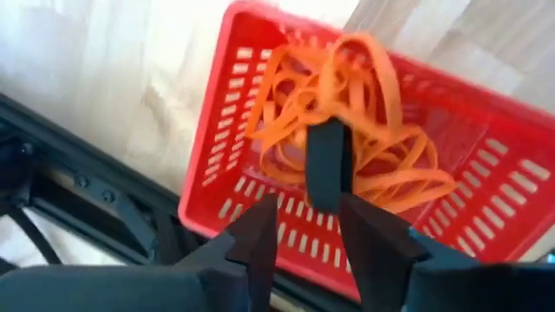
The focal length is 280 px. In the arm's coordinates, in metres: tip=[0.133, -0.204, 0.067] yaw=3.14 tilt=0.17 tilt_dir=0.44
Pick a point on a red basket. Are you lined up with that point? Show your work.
Red basket: at (490, 133)
Where the gripper would land: (310, 168)
Error right in the image ≈ 0.095 m
Error up in the image ≈ 0.013 m
Image right, in the arm's axes = (cos(yaw), sin(yaw)) = (cos(3.14), sin(3.14)) = (-1.000, 0.002)
Image up, in the arm's axes = (-sin(yaw), cos(yaw)) = (-0.002, -1.000)
Move = error right × image right + error up × image up = 0.095 × (-1.000, 0.002) + 0.013 × (-0.002, -1.000) = (-0.095, -0.013) m
Goal = tip + move = (0.133, -0.204) + (-0.095, -0.013) = (0.038, -0.217) m
Distance to move = √((-0.095)² + (-0.013)²) = 0.096 m
Lined up (within 0.02 m)? 0.096 ≥ 0.02, so no
